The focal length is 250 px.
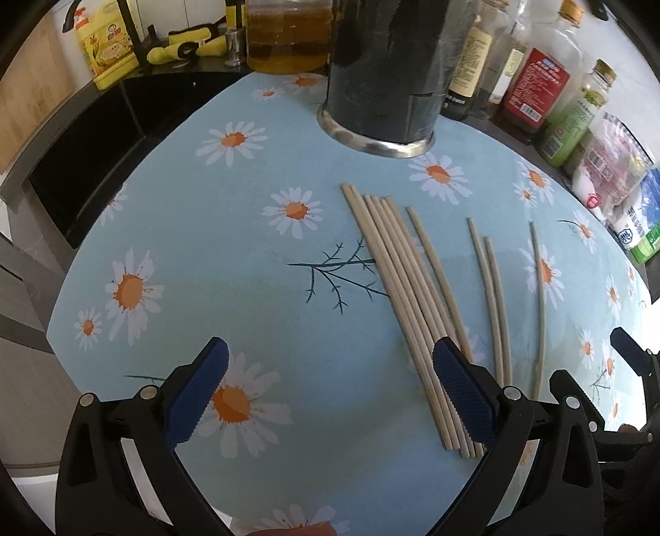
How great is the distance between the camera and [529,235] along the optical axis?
0.18 metres

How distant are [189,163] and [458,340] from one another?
0.820 feet

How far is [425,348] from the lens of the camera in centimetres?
13.8

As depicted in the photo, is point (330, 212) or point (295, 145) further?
point (295, 145)

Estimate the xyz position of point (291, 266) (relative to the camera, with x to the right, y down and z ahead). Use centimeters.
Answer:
(-2.3, -0.1, 15.4)

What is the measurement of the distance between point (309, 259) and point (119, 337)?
0.14 metres

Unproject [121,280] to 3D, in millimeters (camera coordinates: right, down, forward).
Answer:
(-151, 9, 139)

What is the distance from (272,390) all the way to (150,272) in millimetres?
114

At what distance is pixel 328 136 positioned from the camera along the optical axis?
0.21 meters

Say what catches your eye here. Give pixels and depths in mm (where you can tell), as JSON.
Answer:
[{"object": "yellow detergent bottle", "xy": [107, 45]}, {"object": "blue daisy-print cloth", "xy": [256, 272], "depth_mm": 151}, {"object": "single stick", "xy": [540, 304], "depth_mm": 156}]

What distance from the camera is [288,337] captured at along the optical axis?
0.14 m

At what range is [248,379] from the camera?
0.414ft

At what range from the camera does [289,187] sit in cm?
17.8

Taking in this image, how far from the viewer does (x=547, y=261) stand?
0.17m

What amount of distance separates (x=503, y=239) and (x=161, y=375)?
0.885 feet

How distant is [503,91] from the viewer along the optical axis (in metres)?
0.21

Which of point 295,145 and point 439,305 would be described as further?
point 295,145

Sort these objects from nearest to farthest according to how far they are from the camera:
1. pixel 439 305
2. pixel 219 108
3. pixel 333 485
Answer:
1. pixel 333 485
2. pixel 439 305
3. pixel 219 108
